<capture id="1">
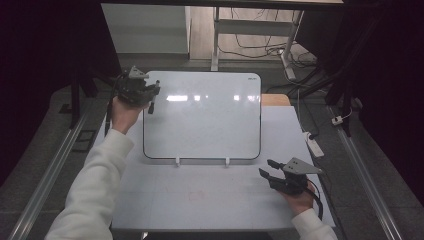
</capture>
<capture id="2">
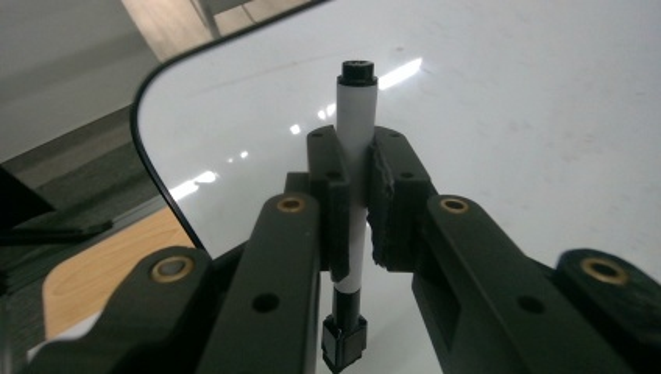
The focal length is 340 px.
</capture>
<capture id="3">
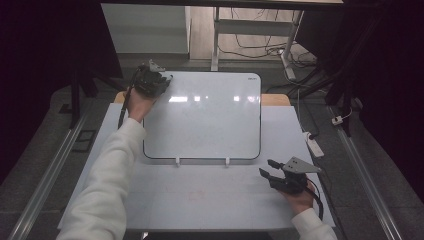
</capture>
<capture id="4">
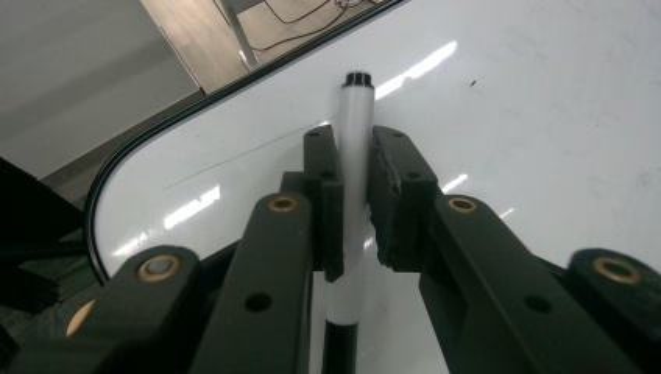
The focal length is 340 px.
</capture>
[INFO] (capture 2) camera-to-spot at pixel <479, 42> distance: 191 millimeters
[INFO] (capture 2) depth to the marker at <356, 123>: 100 millimeters
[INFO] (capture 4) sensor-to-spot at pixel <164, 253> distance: 66 millimeters
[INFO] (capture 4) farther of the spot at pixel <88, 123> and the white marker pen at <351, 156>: the spot at pixel <88, 123>
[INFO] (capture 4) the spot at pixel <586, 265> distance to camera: 63 millimeters
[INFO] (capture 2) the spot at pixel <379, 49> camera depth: 175 millimeters
